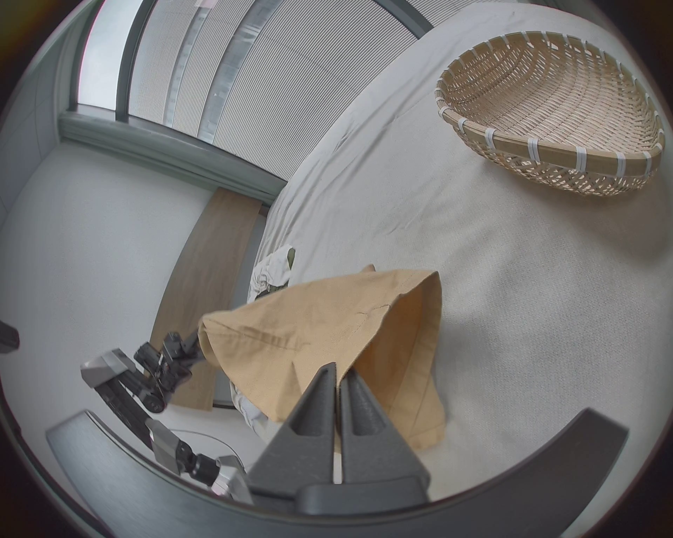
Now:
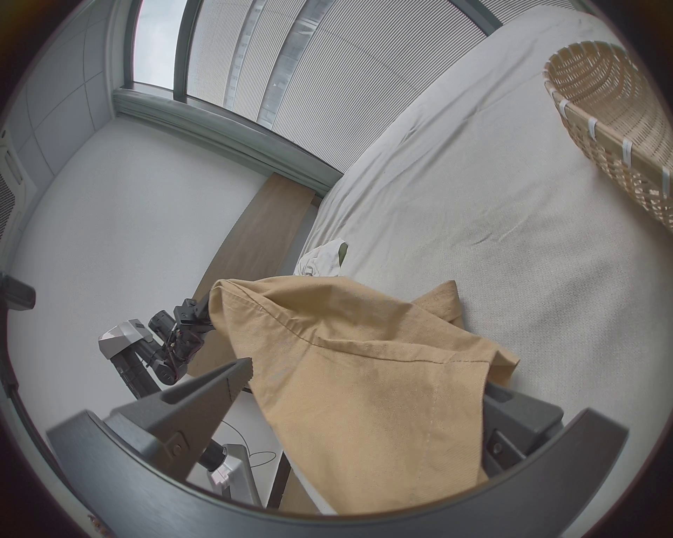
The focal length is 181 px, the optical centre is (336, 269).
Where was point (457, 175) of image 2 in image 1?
[376, 178]
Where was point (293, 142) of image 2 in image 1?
[235, 154]
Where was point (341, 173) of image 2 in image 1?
[285, 181]
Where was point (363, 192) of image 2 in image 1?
[304, 198]
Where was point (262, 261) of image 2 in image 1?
[217, 277]
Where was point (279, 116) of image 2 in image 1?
[220, 127]
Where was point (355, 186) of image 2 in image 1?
[298, 193]
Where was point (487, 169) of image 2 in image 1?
[398, 170]
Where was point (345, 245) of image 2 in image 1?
[293, 250]
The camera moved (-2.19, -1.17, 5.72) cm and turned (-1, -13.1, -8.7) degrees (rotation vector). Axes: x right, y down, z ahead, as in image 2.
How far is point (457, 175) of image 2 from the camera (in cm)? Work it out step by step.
Same point in image 1: (376, 178)
Lens distortion: too large to triangulate
Depth by eye ≈ 25.2 cm
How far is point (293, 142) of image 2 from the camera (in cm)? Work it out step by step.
Same point in image 1: (235, 154)
Lens distortion: too large to triangulate
Depth by eye ≈ 117.7 cm
